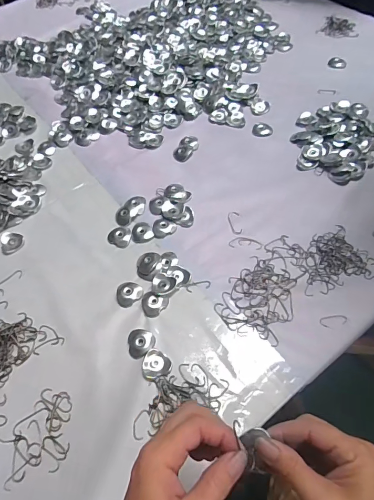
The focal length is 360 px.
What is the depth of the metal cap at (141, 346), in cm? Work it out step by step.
Endpoints: (139, 328), (139, 358)
True span ~ 3.9 cm
Span in pixels = 358 - 328 = 30 px
Depth = focal length * true span / span in pixels = 360 * 3.9 / 30 = 46.8 cm
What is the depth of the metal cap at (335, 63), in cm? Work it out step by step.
Endpoints: (327, 62), (346, 64)
True span ~ 4.1 cm
Span in pixels = sqrt((346 - 327)**2 + (64 - 62)**2) = 19 px
Depth = focal length * true span / span in pixels = 360 * 4.1 / 19 = 77.7 cm
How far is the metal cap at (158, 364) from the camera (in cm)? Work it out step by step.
Endpoints: (153, 348), (153, 380)
True span ~ 4.0 cm
Span in pixels = 380 - 348 = 32 px
Depth = focal length * true span / span in pixels = 360 * 4.0 / 32 = 45.0 cm
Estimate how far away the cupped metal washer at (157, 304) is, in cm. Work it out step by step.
Endpoints: (141, 303), (168, 303)
True span ~ 3.7 cm
Span in pixels = 168 - 141 = 27 px
Depth = focal length * true span / span in pixels = 360 * 3.7 / 27 = 49.3 cm
